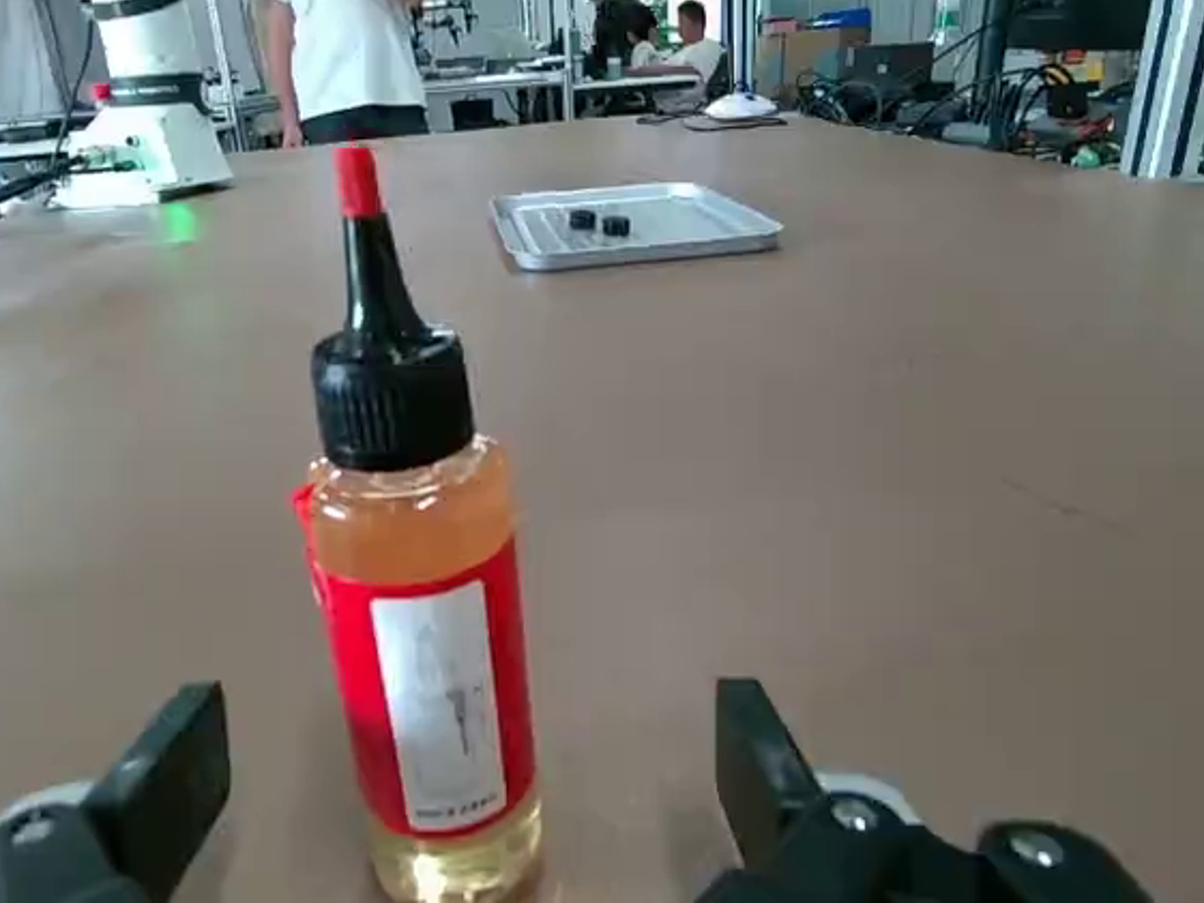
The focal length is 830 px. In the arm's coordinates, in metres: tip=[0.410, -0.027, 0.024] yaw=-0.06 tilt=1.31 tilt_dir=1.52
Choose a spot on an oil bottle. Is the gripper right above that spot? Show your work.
Oil bottle: at (421, 668)
Spot straight below the gripper: (493, 801)
Error right in the picture ~ -0.006 m
Error up in the picture ~ -0.022 m, ignoring height (the point only appears above the landing spot because of the viewpoint)
Picture right, in the arm's axes = (cos(yaw), sin(yaw)) = (cos(-0.06), sin(-0.06)) = (0.998, -0.060)
Picture up, in the arm's axes = (-sin(yaw), cos(yaw)) = (0.060, 0.998)
Move = error right * picture right + error up * picture up = -0.006 * (0.998, -0.060) + (-0.022) * (0.060, 0.998) = (-0.007, -0.022) m
Goal = tip + move = (0.410, -0.027) + (-0.007, -0.022) = (0.403, -0.049) m
Distance to move = sqrt((-0.007)**2 + (-0.022)**2) = 0.023 m
Lined up (within 0.02 m)? 0.023 >= 0.02, so no
